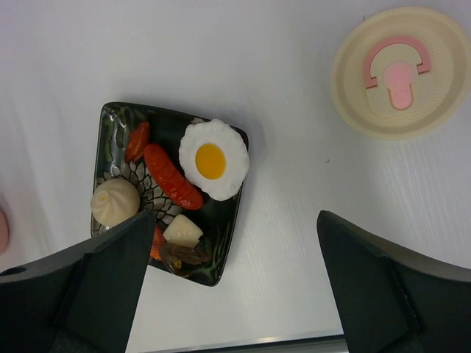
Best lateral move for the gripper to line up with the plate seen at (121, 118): left.
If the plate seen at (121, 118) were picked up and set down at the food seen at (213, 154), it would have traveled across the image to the right.
